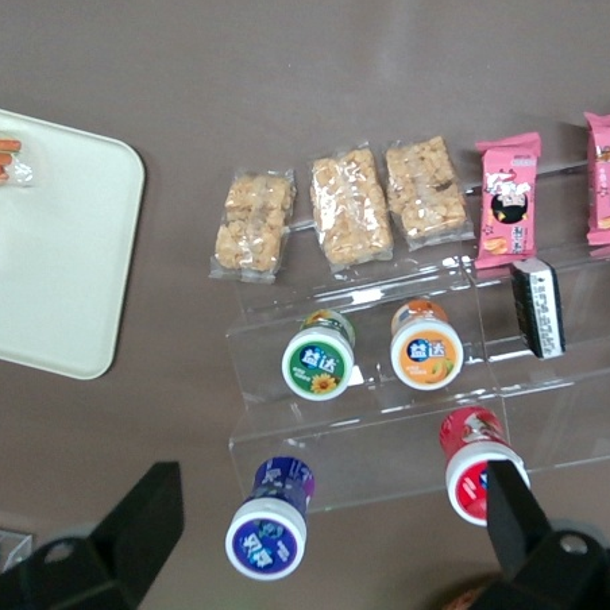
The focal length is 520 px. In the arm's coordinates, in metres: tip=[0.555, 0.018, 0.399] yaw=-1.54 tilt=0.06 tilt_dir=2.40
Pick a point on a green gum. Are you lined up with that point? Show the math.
Green gum: pixel (319, 367)
Spot straight below the gripper: (380, 272)
Offset right in the image ≈ -0.043 m
Offset up in the image ≈ -0.050 m
Image right, in the arm's axes = (cos(yaw), sin(yaw)) = (cos(-1.54), sin(-1.54)) = (0.031, -1.000)
Image up, in the arm's axes = (-sin(yaw), cos(yaw)) = (1.000, 0.031)
Move = offset right × image right + offset up × image up = -0.043 × (0.031, -1.000) + (-0.050) × (1.000, 0.031) = (-0.051, 0.041) m
Goal = tip + move = (0.555, 0.018) + (-0.051, 0.041) = (0.504, 0.059) m
Length of the move = √((-0.051)² + 0.041²) = 0.065 m
Lined up (within 0.02 m)? 0.065 ≥ 0.02, so no
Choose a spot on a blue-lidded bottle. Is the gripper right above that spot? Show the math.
Blue-lidded bottle: pixel (267, 532)
Spot straight below the gripper: (380, 272)
Offset right in the image ≈ -0.073 m
Offset up in the image ≈ -0.148 m
Image right, in the arm's axes = (cos(yaw), sin(yaw)) = (cos(-1.54), sin(-1.54)) = (0.031, -1.000)
Image up, in the arm's axes = (-sin(yaw), cos(yaw)) = (1.000, 0.031)
Move = offset right × image right + offset up × image up = -0.073 × (0.031, -1.000) + (-0.148) × (1.000, 0.031) = (-0.150, 0.068) m
Goal = tip + move = (0.555, 0.018) + (-0.150, 0.068) = (0.405, 0.086) m
Length of the move = √((-0.150)² + 0.068²) = 0.165 m
Lined up (within 0.02 m)? 0.165 ≥ 0.02, so no
